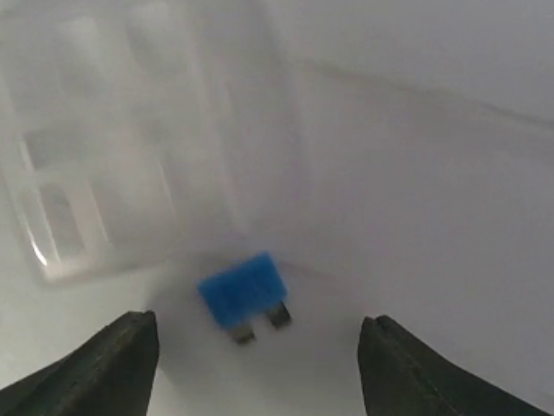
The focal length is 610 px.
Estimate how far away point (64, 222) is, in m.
0.148
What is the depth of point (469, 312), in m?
0.155
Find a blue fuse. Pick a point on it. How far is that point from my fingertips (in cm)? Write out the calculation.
Where the fingertips would meet: pixel (245, 327), depth ≈ 14.9 cm
Blue fuse: pixel (245, 292), depth ≈ 15.0 cm
Forward = object depth - fingertip depth = 15.0 - 14.9 = 0.1 cm
Right of the fingertips ≈ 0.0 cm
Down from the fingertips ≈ -0.8 cm
Distance = √(forward² + right² + down²) = √(0.1² + 0.0² + (-0.8)²) = 0.8 cm
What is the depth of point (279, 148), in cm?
14.6
